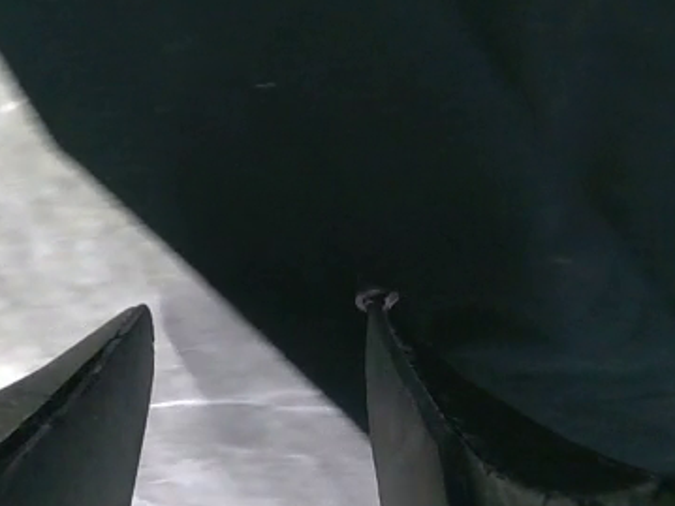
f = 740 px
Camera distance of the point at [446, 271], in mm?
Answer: I'd estimate 158 mm.
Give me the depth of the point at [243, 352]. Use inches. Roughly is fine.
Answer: Somewhere near 7 in.
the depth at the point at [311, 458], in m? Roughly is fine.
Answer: It's roughly 0.19 m from the lens.
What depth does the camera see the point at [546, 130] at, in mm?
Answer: Maybe 142 mm.
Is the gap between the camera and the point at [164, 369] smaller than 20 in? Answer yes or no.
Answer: yes
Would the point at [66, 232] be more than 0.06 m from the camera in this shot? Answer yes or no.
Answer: yes
